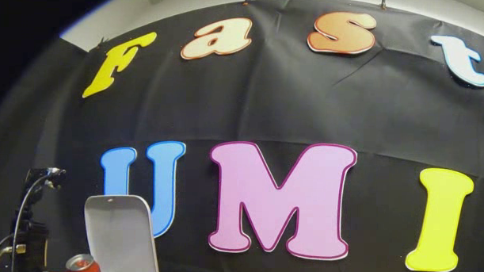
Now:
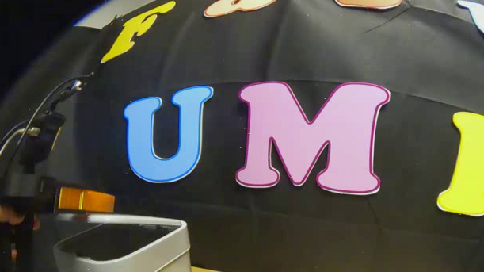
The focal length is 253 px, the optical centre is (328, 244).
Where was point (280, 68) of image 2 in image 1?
[251, 125]
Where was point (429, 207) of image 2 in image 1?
[398, 267]
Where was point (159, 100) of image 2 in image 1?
[134, 151]
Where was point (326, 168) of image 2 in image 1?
[295, 234]
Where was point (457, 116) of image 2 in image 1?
[424, 173]
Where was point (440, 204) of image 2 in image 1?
[408, 264]
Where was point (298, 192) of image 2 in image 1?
[268, 257]
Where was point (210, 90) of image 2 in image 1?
[183, 147]
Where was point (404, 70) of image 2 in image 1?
[372, 126]
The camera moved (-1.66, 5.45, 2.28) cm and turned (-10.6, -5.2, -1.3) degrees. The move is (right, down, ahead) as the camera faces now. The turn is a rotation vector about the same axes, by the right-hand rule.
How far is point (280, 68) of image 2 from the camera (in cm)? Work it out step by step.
In image 1: (251, 125)
Lens distortion: too large to triangulate
Depth ≈ 42.4 cm
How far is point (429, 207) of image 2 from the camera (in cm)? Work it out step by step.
In image 1: (398, 267)
Lens distortion: too large to triangulate
Depth ≈ 55.5 cm
